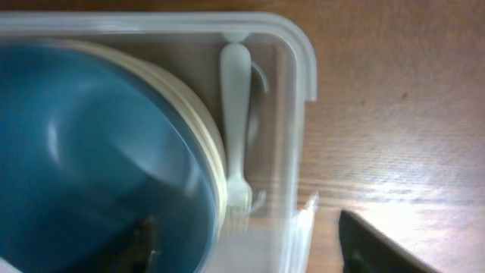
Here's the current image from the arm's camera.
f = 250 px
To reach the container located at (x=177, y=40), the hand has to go left.
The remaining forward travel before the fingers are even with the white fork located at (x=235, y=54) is 4.7 inches.
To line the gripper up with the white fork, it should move 0.2 inches left and 2.0 inches up.
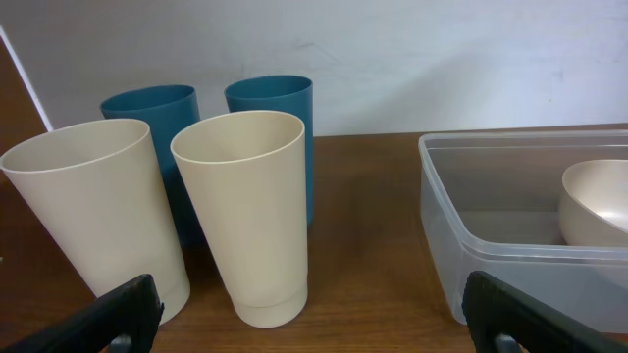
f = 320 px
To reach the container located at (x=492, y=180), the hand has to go right.
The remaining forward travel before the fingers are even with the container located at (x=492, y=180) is 10.3 inches.
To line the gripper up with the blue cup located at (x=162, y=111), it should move 5.4 inches left and 0.0 inches up.
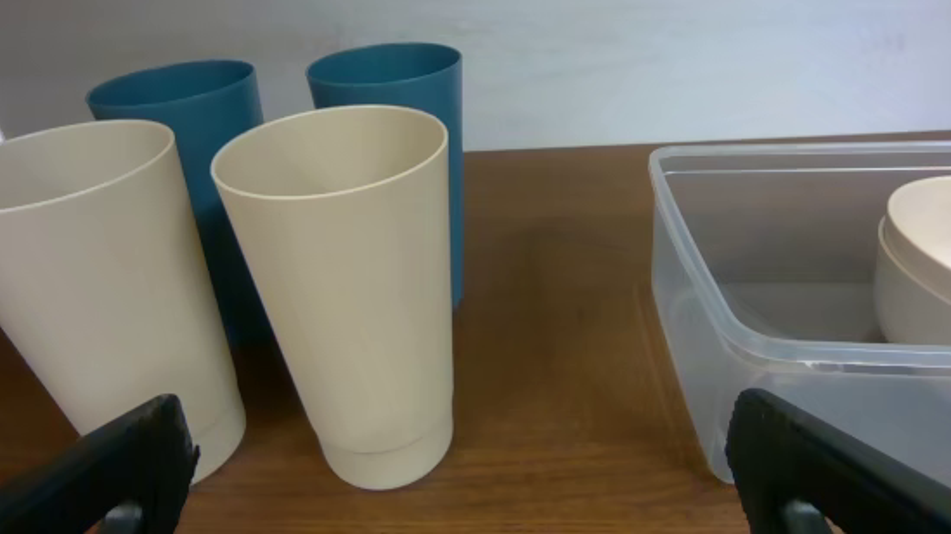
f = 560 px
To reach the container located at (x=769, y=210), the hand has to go right.
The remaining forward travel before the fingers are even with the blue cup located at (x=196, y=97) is 8.3 inches.
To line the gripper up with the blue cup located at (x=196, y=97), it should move 5.3 inches left and 0.2 inches up.
